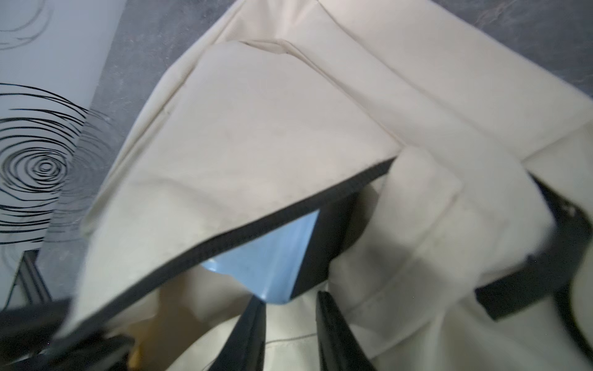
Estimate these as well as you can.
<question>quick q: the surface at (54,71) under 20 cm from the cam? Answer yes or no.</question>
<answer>no</answer>
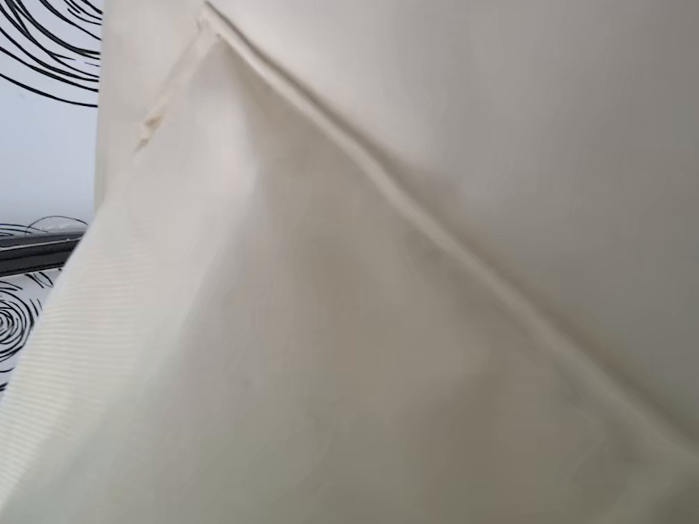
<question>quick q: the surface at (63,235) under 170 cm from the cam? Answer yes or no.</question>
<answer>yes</answer>
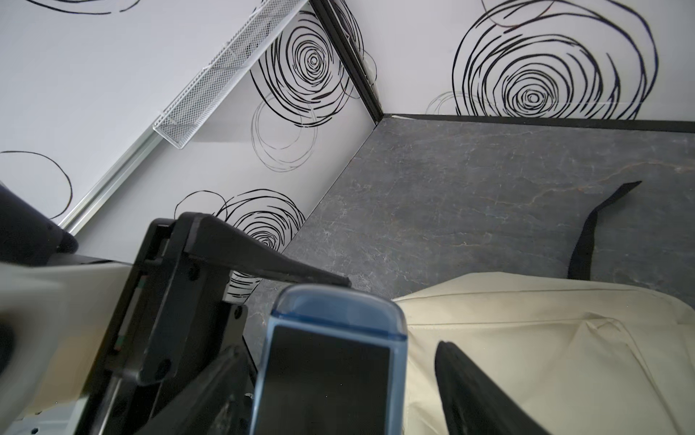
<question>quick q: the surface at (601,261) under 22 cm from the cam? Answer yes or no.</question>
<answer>no</answer>
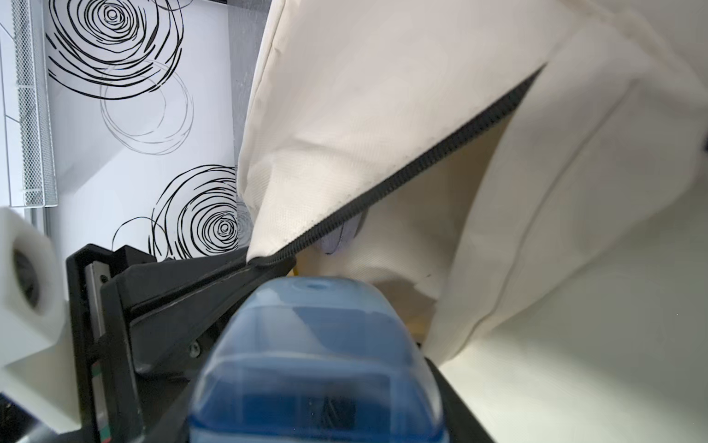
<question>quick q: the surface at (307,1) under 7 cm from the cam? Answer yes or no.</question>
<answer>no</answer>
